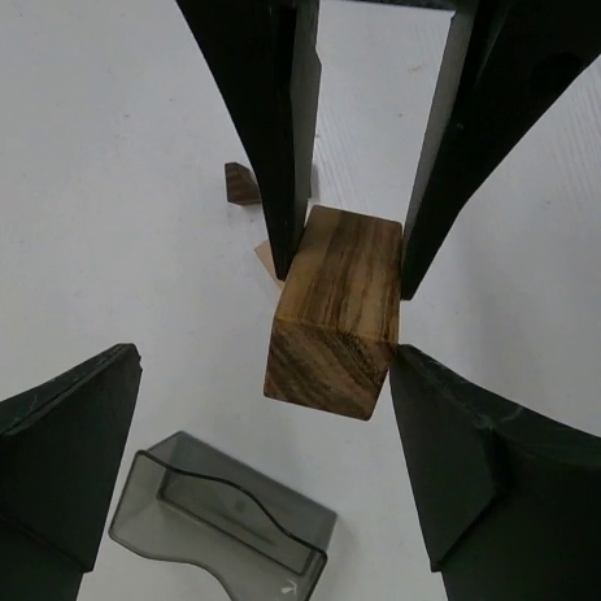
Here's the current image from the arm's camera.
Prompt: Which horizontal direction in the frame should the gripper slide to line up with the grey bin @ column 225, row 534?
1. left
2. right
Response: 1

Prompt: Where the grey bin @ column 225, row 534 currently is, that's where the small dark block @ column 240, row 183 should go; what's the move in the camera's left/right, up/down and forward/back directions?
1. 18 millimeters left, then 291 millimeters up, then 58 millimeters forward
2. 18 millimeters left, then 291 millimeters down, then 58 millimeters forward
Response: 2

